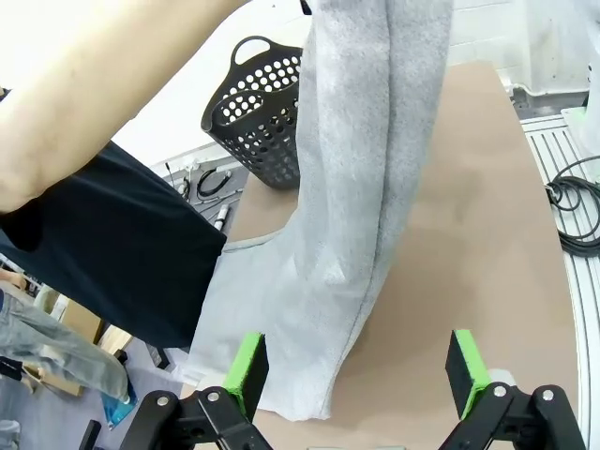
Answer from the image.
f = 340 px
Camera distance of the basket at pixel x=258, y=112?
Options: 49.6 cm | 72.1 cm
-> 49.6 cm
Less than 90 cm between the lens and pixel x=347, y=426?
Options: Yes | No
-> Yes
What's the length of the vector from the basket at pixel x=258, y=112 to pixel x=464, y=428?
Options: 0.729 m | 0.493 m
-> 0.493 m
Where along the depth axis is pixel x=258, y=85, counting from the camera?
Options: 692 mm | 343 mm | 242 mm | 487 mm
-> 692 mm
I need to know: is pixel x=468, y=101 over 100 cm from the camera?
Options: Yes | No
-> No
